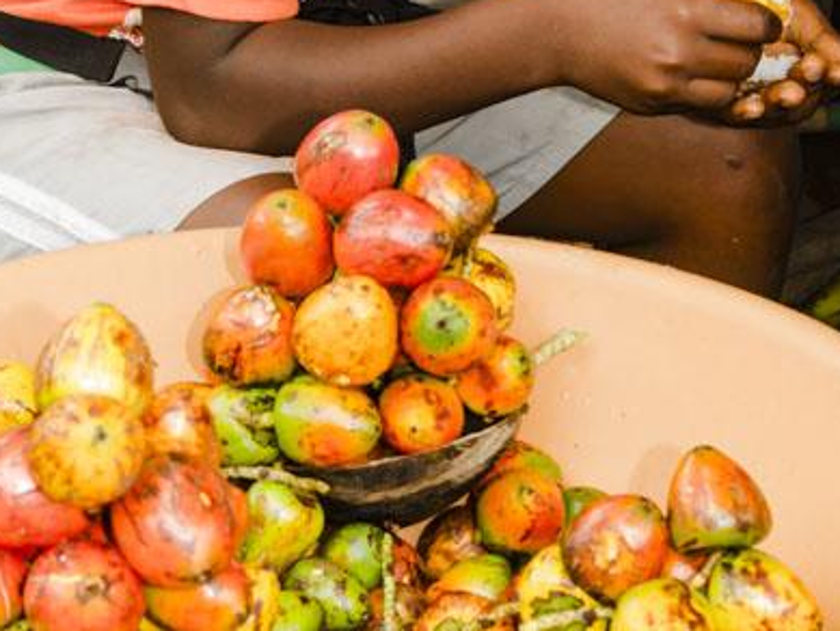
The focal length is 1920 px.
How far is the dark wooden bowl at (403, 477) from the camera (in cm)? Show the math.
Endpoints: (312, 483), (520, 423)
True span ~ 17.8 cm
Span in the image = sqrt((520 - 312)**2 + (483 - 423)**2) = 216 px
Distance = focal length * true span / span in the image = 1920 * 17.8 / 216 = 158.2 cm
